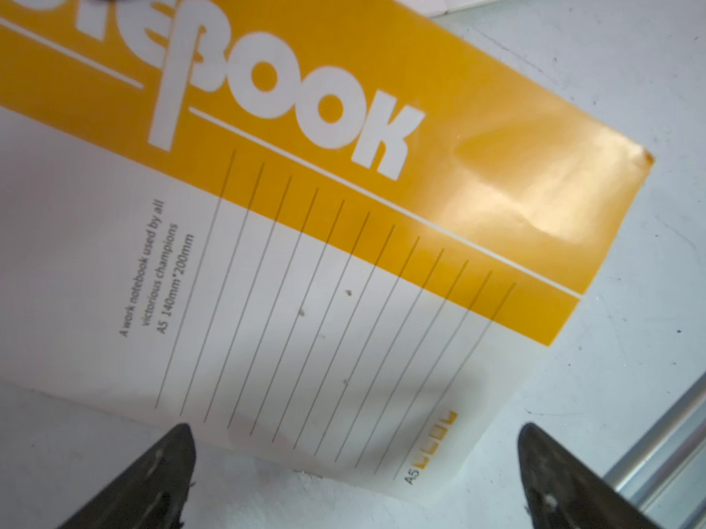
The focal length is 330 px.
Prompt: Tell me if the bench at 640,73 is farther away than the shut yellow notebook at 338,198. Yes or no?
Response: yes

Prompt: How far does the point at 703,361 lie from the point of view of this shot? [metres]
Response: About 0.165 metres from the camera.

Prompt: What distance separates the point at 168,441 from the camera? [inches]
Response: Roughly 3.3 inches.

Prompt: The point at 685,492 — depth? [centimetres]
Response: The camera is 16.2 centimetres from the point at 685,492.

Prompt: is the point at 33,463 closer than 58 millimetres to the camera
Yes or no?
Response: no

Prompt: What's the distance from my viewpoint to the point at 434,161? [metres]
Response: About 0.100 metres from the camera.

